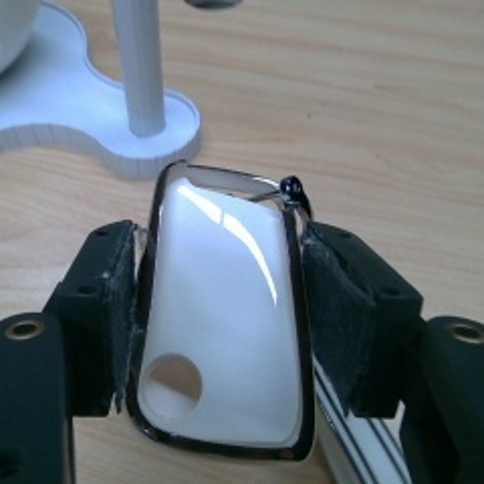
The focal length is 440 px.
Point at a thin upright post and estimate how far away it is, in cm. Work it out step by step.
Pixel: (136, 61)
Edge pixels: (122, 69), (160, 64)
Apparent size = sqrt((160 - 122)^2 + (69 - 64)^2) = 38 px
Real size ≈ 1.8 cm
Distance from the camera = focal length * real size / apparent size = 440 * 1.8 / 38 = 20.8 cm
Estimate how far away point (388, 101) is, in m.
0.265
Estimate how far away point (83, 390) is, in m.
0.078
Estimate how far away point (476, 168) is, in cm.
23.1
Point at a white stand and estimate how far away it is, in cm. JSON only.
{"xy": [7, 111], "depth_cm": 25.2}
